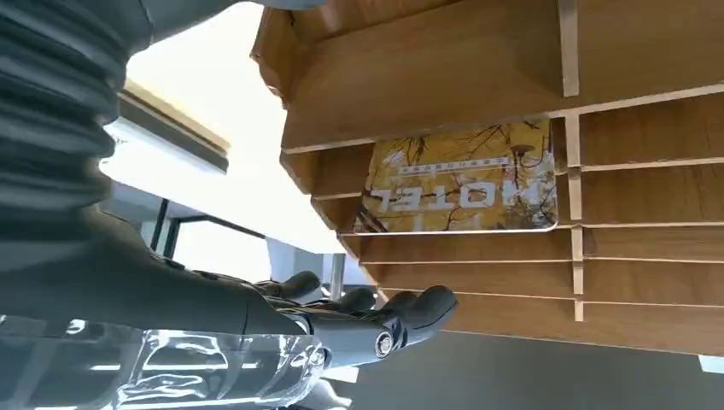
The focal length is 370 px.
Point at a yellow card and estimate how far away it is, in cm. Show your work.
Position in the image: (462, 179)
Opposite edges: (366, 182), (553, 174)
Size in the image = √((553 − 366)² + (182 − 174)²) = 187 px
Actual size ≈ 5.1 cm
Distance from the camera = focal length × actual size / size in the image = 370 × 5.1 / 187 = 10.1 cm
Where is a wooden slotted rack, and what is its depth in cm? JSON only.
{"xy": [512, 77], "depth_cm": 10.5}
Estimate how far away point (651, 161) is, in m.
0.102
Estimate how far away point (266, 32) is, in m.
0.139
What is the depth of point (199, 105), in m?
0.265
